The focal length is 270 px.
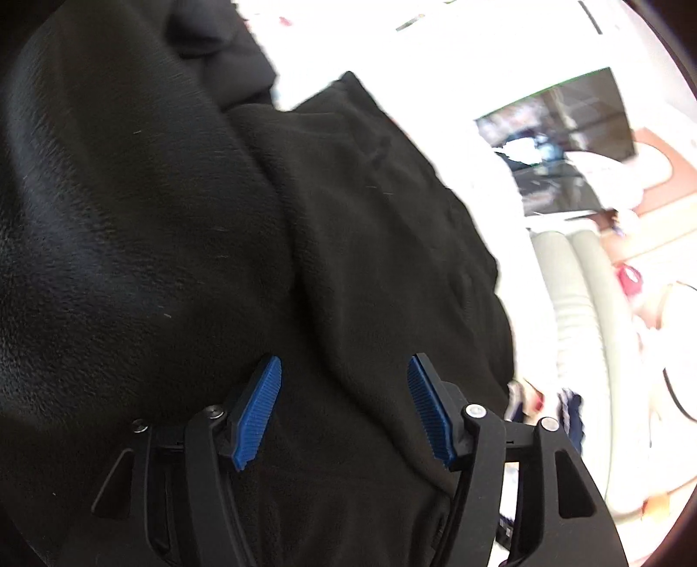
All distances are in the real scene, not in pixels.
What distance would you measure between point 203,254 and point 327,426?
0.364 ft

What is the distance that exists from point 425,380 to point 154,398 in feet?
0.353

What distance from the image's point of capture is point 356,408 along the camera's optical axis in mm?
153

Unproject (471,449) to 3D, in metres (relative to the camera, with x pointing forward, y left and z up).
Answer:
(0.061, -0.037, -0.047)

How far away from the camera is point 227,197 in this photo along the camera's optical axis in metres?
0.103

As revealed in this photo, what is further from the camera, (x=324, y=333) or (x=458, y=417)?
(x=324, y=333)

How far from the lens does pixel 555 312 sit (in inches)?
37.66

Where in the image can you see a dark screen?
(558, 144)

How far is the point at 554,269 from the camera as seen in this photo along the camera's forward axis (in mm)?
1098

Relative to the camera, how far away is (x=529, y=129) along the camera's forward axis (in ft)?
4.935

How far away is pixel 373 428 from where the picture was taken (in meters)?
0.157

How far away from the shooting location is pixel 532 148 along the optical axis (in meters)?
1.606

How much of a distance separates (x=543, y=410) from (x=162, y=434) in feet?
1.956

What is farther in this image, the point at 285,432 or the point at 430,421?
the point at 285,432

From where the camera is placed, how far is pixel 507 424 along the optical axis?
6.9 cm

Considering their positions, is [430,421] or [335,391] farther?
[335,391]

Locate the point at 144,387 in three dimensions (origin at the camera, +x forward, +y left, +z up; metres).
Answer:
(0.077, 0.077, -0.039)

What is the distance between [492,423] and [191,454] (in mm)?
88
